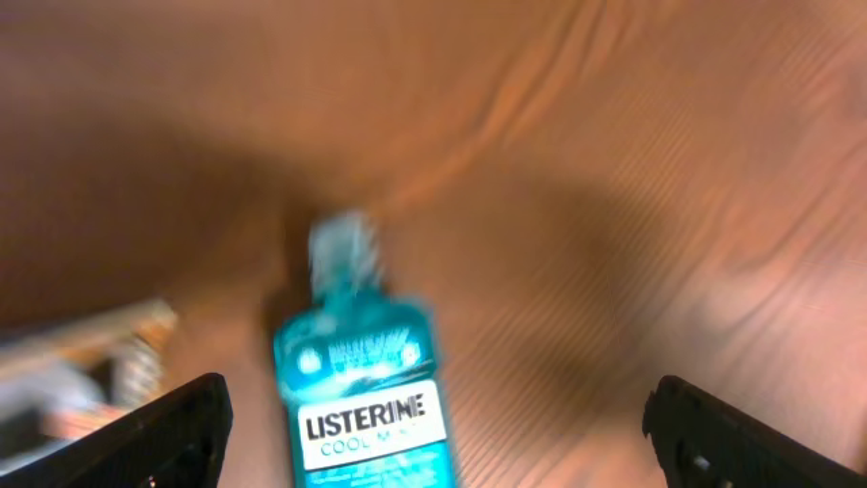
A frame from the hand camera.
the teal Listerine mouthwash bottle sideways distance from gripper: 3.4 cm left
